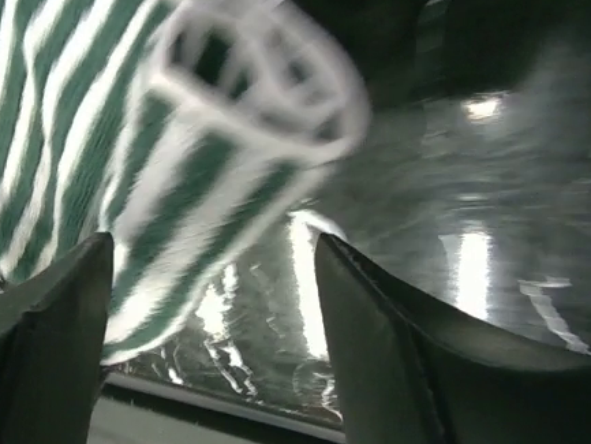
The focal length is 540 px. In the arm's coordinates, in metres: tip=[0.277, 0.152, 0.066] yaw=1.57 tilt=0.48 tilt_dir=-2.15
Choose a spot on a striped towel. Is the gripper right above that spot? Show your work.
Striped towel: at (30, 78)
Spot straight below the gripper: (276, 147)
Gap right in the image ≈ -0.088 m
Gap up in the image ≈ 0.019 m
Image right, in the arm's axes = (cos(yaw), sin(yaw)) = (cos(1.57), sin(1.57)) = (0.001, 1.000)
Image up, in the arm's axes = (-sin(yaw), cos(yaw)) = (-1.000, 0.001)
Move = gap right * image right + gap up * image up = -0.088 * (0.001, 1.000) + 0.019 * (-1.000, 0.001) = (-0.019, -0.088) m
Goal = tip + move = (0.277, 0.152) + (-0.019, -0.088) = (0.258, 0.064) m
Length of the move = sqrt((-0.019)^2 + (-0.088)^2) = 0.090 m
Lined up (within 0.02 m)? 0.090 >= 0.02, so no
